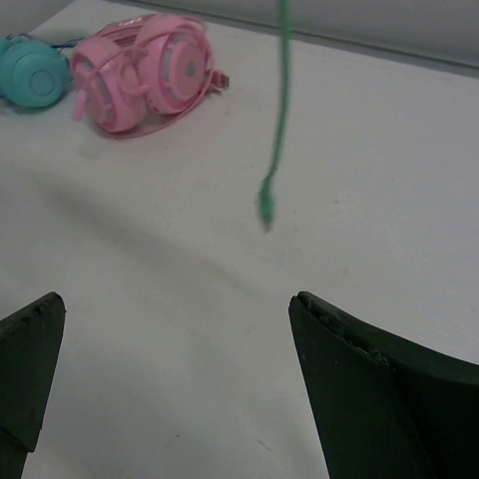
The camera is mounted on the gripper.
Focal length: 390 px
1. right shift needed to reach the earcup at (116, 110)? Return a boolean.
False
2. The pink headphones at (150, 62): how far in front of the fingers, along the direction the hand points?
Roughly 32.7 cm
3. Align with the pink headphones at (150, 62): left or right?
Left
